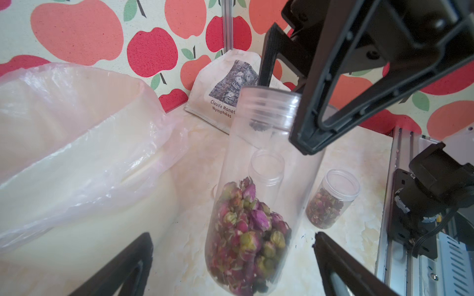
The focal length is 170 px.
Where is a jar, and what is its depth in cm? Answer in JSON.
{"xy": [338, 190], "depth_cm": 27.2}
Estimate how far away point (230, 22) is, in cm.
74.2
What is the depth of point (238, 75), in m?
0.574
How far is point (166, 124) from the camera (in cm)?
22.6
